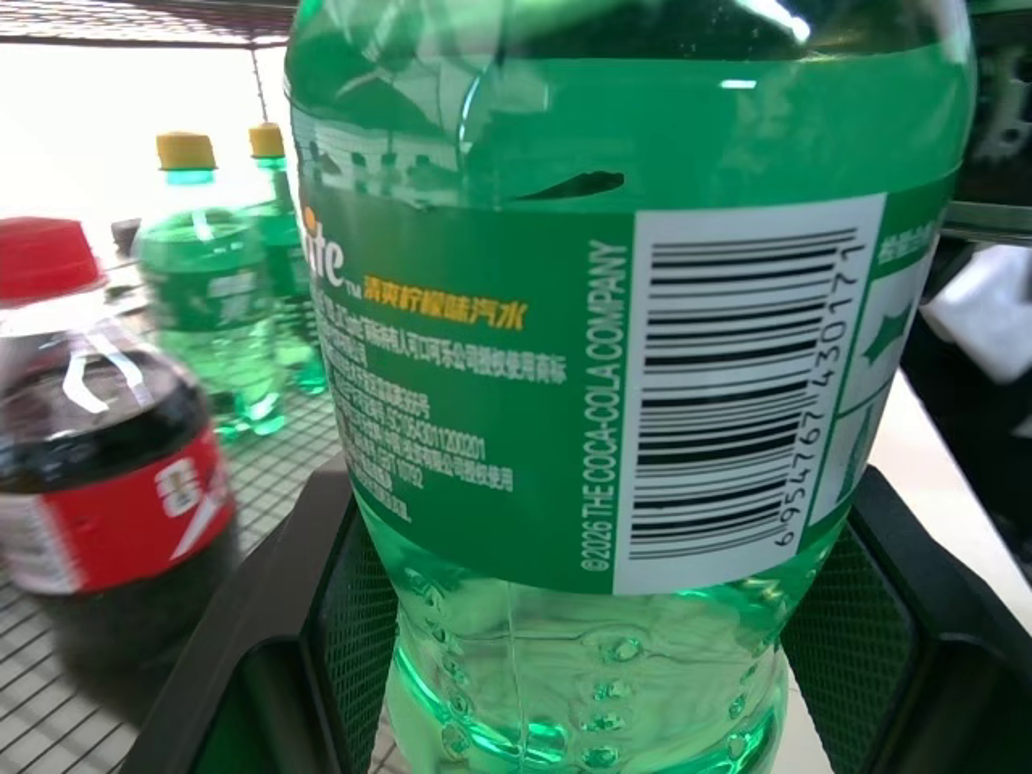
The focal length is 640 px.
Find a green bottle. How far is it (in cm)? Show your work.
Location: (299, 355)
Endpoints: (256, 128), (307, 392)
Size in the image = √((307 - 256)² + (392 - 128)²) = 269 px
Real size ≈ 15.2 cm
Distance from the camera = focal length × real size / size in the image = 640 × 15.2 / 269 = 36.2 cm
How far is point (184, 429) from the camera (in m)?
0.18
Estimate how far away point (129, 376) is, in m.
0.17
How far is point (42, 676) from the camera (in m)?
0.22
